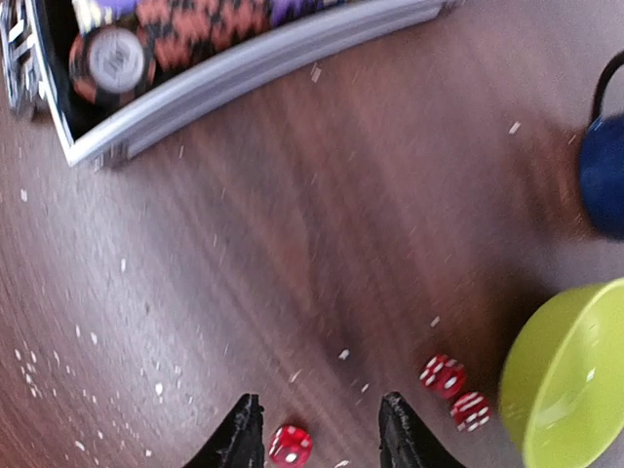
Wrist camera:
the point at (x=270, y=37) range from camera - 4.3 in
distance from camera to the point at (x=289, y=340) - 5.6 in
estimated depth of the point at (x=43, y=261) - 5.0 in
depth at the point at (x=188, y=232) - 5.4 in
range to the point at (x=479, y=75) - 6.1 in
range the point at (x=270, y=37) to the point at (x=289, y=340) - 5.0 in
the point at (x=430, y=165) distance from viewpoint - 5.9 in
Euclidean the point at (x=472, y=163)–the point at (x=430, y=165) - 1.0 in
